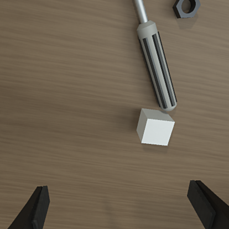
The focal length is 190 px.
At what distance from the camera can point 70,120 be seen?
0.19 meters

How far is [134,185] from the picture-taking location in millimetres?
227

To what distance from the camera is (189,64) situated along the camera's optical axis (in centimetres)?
17.5

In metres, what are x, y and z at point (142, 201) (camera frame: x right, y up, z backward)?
(0.034, -0.106, -0.237)

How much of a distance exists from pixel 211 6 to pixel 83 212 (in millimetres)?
250

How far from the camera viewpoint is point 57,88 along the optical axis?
0.17 m

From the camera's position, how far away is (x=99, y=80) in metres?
0.17

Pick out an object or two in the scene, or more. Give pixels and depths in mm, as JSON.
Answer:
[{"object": "nut", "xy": [193, 7], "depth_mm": 152}, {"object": "cube", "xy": [155, 126], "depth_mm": 170}, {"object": "screwdriver", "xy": [154, 54], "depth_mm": 154}]

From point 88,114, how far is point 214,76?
0.396 ft

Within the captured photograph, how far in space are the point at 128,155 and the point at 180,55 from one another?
0.363 feet

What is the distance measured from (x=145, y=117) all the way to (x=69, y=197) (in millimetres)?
137

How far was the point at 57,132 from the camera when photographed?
0.19 meters

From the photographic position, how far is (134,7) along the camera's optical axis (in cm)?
15.3

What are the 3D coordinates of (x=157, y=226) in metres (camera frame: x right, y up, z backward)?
(0.056, -0.150, -0.258)

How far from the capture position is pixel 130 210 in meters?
0.24
